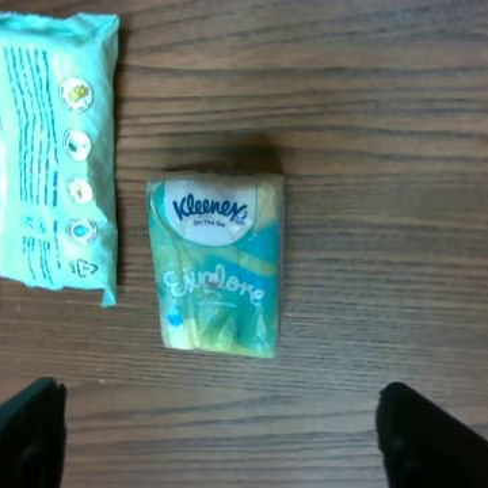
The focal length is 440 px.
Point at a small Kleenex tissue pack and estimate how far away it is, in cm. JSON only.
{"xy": [217, 212], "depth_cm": 16.7}
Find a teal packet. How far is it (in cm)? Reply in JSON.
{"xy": [18, 65], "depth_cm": 16.1}
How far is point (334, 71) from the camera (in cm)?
17.0
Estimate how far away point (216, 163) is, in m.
0.19
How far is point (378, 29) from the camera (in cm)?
16.2
